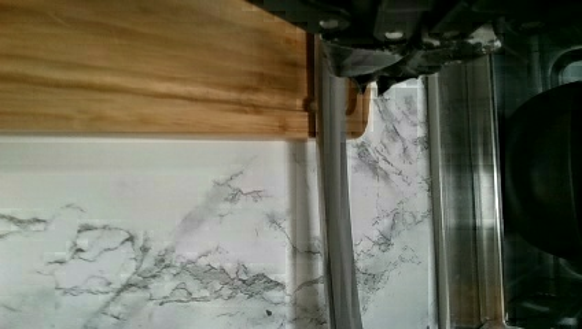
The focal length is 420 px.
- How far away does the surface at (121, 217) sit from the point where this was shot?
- Looks like 0.177 metres.
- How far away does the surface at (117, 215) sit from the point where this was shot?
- Looks like 0.175 metres.
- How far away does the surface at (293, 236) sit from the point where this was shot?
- Looks like 0.248 metres.
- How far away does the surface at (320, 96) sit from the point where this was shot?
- Looks like 0.232 metres.
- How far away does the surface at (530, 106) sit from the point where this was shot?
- Looks like 0.389 metres.
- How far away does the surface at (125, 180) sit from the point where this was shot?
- Looks like 0.179 metres.
